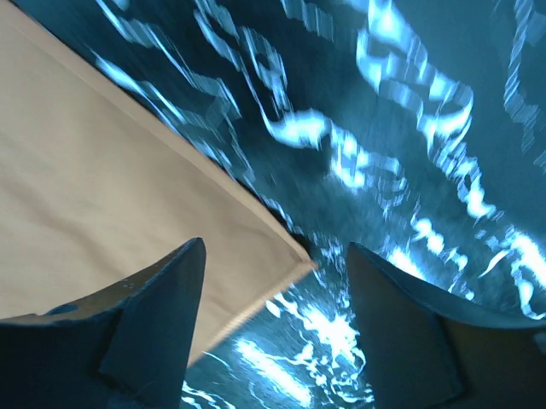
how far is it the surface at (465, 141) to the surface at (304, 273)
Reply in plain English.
Roughly 12.3 centimetres in a straight line.

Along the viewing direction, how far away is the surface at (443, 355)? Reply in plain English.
6.2 centimetres from the camera.

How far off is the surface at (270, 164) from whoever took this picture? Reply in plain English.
The surface at (270, 164) sits about 18.4 centimetres away.

